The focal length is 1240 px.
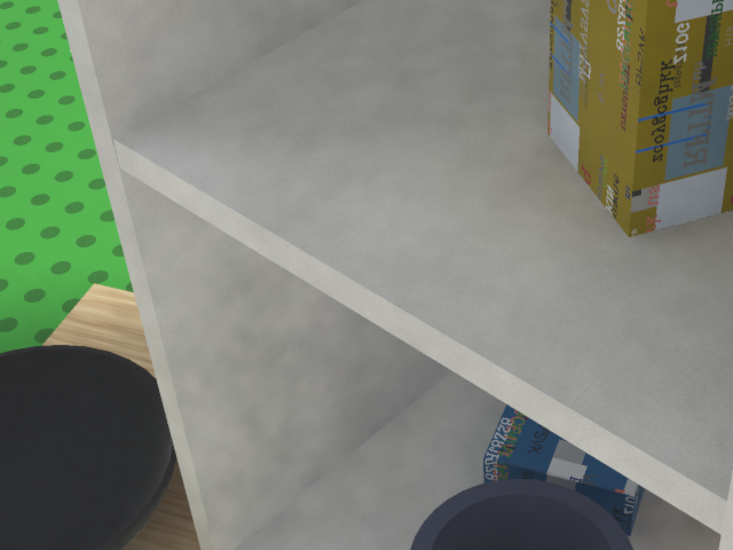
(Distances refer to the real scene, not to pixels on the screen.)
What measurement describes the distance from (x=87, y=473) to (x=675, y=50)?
1.354ft

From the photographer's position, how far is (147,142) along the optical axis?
1.368 feet

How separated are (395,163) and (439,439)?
253mm

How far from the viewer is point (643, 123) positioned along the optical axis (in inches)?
13.14

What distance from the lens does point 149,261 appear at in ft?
1.501

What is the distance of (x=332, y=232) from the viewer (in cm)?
37.2

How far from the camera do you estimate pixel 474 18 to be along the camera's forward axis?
465mm

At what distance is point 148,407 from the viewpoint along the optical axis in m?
0.628

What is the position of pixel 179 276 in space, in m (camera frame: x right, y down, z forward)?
(-0.072, 0.001, 0.473)

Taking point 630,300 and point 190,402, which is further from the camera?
point 190,402

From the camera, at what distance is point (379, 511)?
0.587 m

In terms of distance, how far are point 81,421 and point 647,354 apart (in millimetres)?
398

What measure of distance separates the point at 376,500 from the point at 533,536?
0.084m

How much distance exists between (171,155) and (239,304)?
0.358 ft

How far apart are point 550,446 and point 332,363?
10.8 cm

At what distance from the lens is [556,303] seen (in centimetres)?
34.1

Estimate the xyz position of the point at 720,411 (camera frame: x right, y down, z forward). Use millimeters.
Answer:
(88, 34, 306)

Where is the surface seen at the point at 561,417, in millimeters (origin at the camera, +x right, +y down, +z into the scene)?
(50, 36, 315)

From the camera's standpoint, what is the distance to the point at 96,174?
84.2 cm
